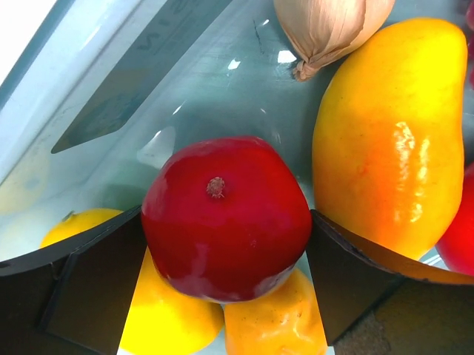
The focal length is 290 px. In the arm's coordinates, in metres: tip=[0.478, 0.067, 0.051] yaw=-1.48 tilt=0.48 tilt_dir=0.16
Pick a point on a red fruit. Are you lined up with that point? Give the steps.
Red fruit: pixel (222, 214)
Going straight down, the gripper lands at: (225, 214)
Gap right in the image ≈ 0.002 m
Gap up in the image ≈ 0.023 m
Image right, in the arm's axes = (cos(yaw), sin(yaw)) = (cos(-1.48), sin(-1.48)) = (0.091, -0.996)
Image up, in the arm's axes = (-sin(yaw), cos(yaw)) = (0.996, 0.091)
Move = gap right × image right + gap up × image up = 0.002 × (0.091, -0.996) + 0.023 × (0.996, 0.091) = (0.023, 0.000) m
Target = tip + move = (0.478, 0.067) + (0.023, 0.000) = (0.501, 0.067) m
Length of the move = √(0.023² + 0.000²) = 0.023 m
Lined up (within 0.02 m)? 0.023 ≥ 0.02, so no
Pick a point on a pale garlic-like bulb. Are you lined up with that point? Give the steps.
Pale garlic-like bulb: pixel (326, 29)
Going straight down, the gripper lands at: (225, 214)
Gap right in the image ≈ 0.039 m
Gap up in the image ≈ 0.085 m
Image right, in the arm's axes = (cos(yaw), sin(yaw)) = (cos(-1.48), sin(-1.48)) = (0.091, -0.996)
Image up, in the arm's axes = (-sin(yaw), cos(yaw)) = (0.996, 0.091)
Move = gap right × image right + gap up × image up = 0.039 × (0.091, -0.996) + 0.085 × (0.996, 0.091) = (0.088, -0.031) m
Target = tip + move = (0.478, 0.067) + (0.088, -0.031) = (0.566, 0.036) m
Length of the move = √(0.088² + (-0.031)²) = 0.093 m
Lined up (within 0.02 m)? 0.093 ≥ 0.02, so no
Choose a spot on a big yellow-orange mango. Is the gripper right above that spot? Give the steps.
Big yellow-orange mango: pixel (385, 133)
Going straight down, the gripper lands at: (225, 214)
Gap right in the image ≈ 0.062 m
Gap up in the image ≈ 0.049 m
Image right, in the arm's axes = (cos(yaw), sin(yaw)) = (cos(-1.48), sin(-1.48)) = (0.091, -0.996)
Image up, in the arm's axes = (-sin(yaw), cos(yaw)) = (0.996, 0.091)
Move = gap right × image right + gap up × image up = 0.062 × (0.091, -0.996) + 0.049 × (0.996, 0.091) = (0.054, -0.057) m
Target = tip + move = (0.478, 0.067) + (0.054, -0.057) = (0.532, 0.010) m
Length of the move = √(0.054² + (-0.057)²) = 0.079 m
Lined up (within 0.02 m)? 0.079 ≥ 0.02, so no
